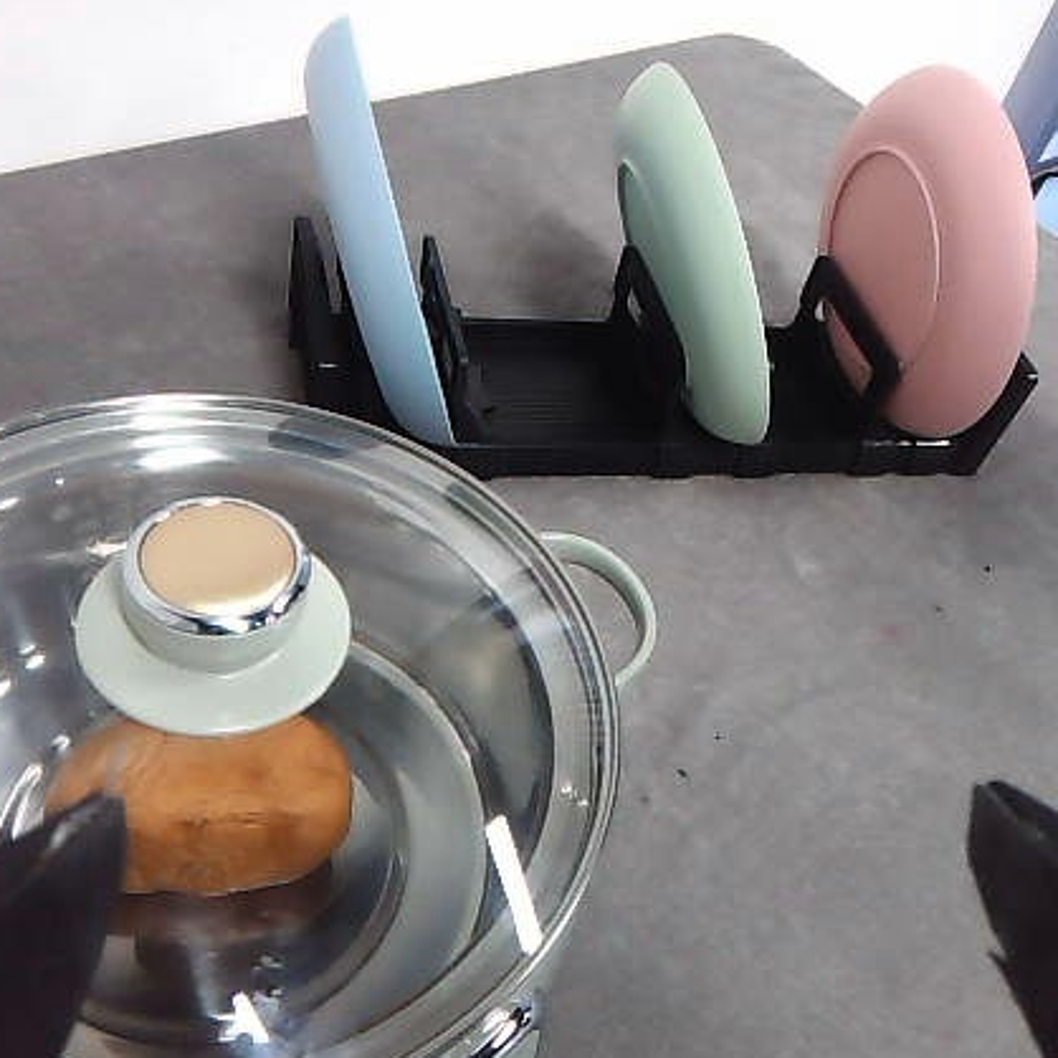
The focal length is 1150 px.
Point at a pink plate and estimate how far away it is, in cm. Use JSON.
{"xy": [932, 241], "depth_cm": 58.1}
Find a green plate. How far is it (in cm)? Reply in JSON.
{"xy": [697, 254], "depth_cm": 53.8}
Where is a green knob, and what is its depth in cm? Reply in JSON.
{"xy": [213, 601], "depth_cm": 28.7}
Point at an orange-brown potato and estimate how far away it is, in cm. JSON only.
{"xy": [203, 803], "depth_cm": 35.5}
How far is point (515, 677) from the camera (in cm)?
40.2
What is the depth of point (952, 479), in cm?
70.4
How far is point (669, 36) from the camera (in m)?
1.050
